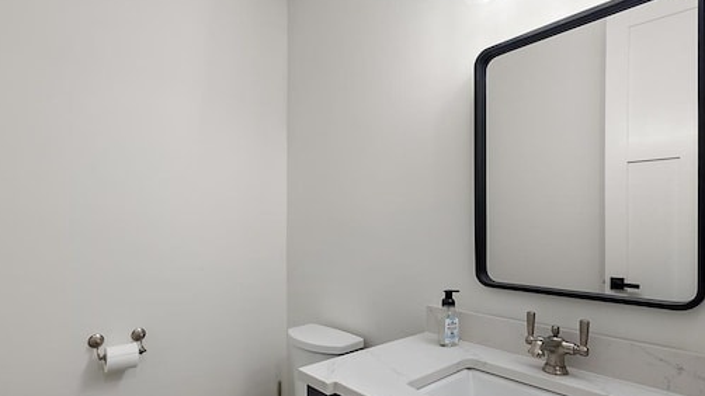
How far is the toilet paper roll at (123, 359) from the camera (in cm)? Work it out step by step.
Edge pixels: (102, 354), (141, 354)
Real size ≈ 15.7 cm
Size in pixels = 141 - 102 = 39 px
Focal length ≈ 400 px
Depth = focal length · real size / size in pixels = 400 · 15.7 / 39 = 161.0 cm
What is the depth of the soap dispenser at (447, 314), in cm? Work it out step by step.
Edge pixels: (449, 288), (449, 346)
Real size ≈ 18.2 cm
Size in pixels = 346 - 288 = 58 px
Depth = focal length · real size / size in pixels = 400 · 18.2 / 58 = 125.5 cm
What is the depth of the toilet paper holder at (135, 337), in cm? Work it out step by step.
Edge pixels: (87, 345), (146, 336)
Real size ≈ 24.2 cm
Size in pixels = √((146 - 87)² + (345 - 336)²) = 60 px
Depth = focal length · real size / size in pixels = 400 · 24.2 / 60 = 161.3 cm
